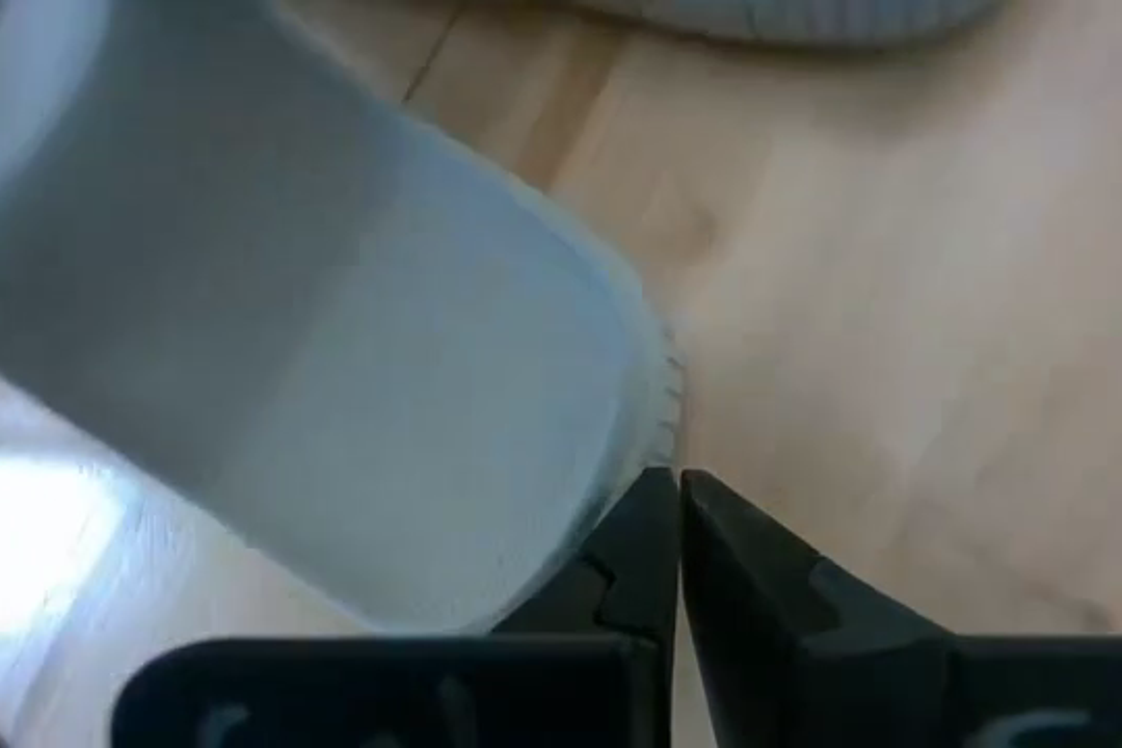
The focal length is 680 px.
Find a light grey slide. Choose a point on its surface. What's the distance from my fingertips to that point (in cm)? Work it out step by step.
Where the fingertips would meet: pixel (677, 498), depth ~ 11.0 cm
Light grey slide: pixel (287, 298), depth ~ 14.8 cm
Forward = object depth - fingertip depth = 14.8 - 11.0 = 3.8 cm
Right of the fingertips ~ -8.2 cm
Down from the fingertips ~ -3.7 cm
Straight-line distance = sqrt(forward**2 + right**2 + down**2) = sqrt(3.8**2 + (-8.2)**2 + (-3.7)**2) = 9.8 cm
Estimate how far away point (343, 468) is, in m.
0.14
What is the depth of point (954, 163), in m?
0.12
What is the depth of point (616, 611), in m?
0.06
